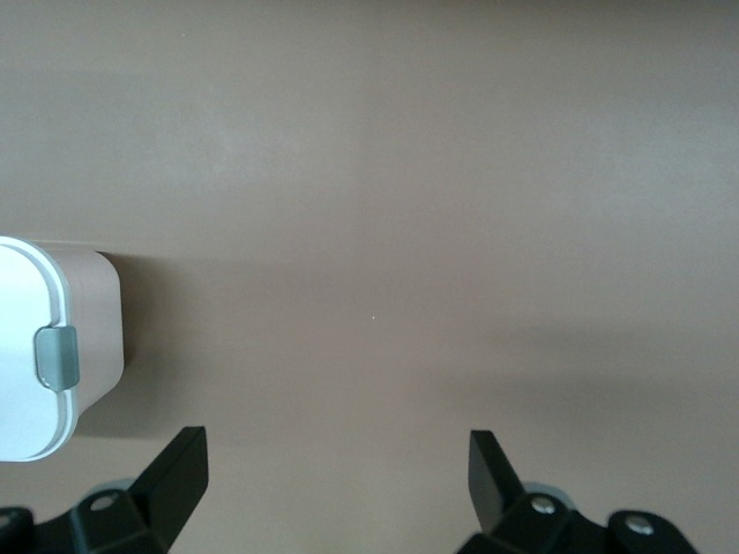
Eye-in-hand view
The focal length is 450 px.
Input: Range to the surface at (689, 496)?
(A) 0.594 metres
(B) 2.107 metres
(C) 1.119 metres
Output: A
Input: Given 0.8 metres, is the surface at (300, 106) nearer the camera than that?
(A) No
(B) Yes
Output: B
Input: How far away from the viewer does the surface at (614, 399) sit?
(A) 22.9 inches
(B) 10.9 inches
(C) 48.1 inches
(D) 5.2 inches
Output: A
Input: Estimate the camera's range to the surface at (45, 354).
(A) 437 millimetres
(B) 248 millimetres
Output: A
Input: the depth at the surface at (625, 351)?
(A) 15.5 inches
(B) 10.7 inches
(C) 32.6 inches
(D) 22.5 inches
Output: D
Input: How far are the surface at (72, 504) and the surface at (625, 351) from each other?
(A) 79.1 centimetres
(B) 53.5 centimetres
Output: A
